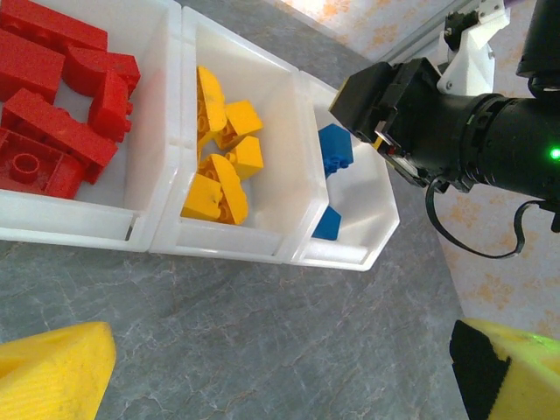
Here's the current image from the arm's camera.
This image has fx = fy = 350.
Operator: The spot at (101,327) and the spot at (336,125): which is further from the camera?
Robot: the spot at (336,125)
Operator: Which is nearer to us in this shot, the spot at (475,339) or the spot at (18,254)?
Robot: the spot at (475,339)
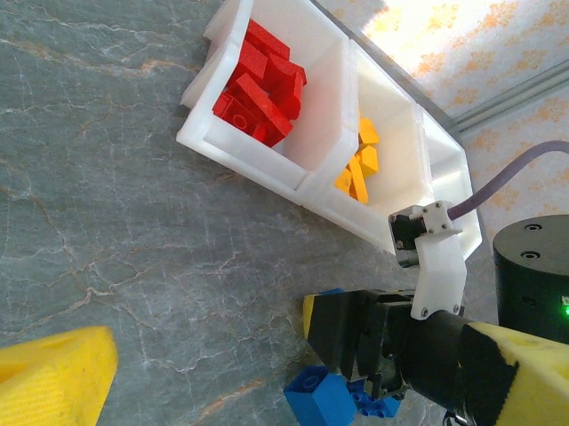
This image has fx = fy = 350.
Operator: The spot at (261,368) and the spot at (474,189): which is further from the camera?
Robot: the spot at (474,189)
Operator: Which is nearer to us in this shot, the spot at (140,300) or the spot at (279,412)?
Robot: the spot at (140,300)
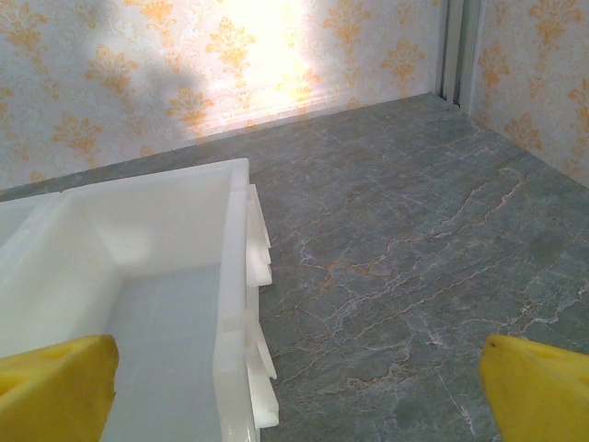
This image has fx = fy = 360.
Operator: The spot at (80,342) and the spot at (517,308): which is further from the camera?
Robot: the spot at (517,308)
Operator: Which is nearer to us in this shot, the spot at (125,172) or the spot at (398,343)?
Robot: the spot at (398,343)
